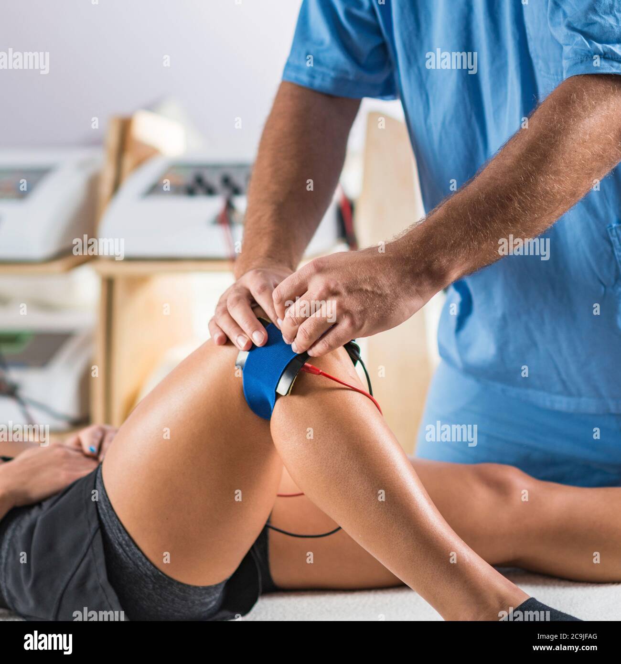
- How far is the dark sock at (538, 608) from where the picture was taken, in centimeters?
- Maybe 124.2 centimeters.
